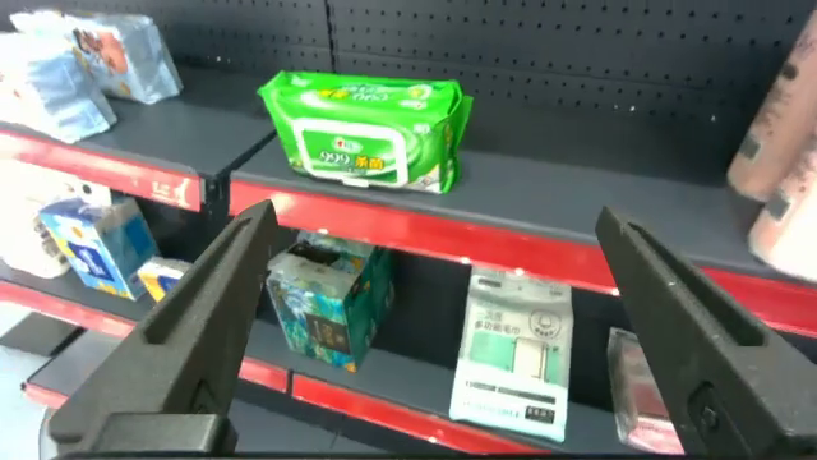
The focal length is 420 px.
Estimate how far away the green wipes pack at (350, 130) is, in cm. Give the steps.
Actual size: about 18.2 cm
Edges: (275, 126), (461, 138)
Size in the image = sqrt((461 - 275)^2 + (138 - 126)^2) = 186 px
Depth = focal length * actual size / size in the image = 420 * 18.2 / 186 = 41.1 cm
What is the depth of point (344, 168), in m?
0.42
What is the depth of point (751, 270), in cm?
34.3
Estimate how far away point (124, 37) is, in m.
0.53
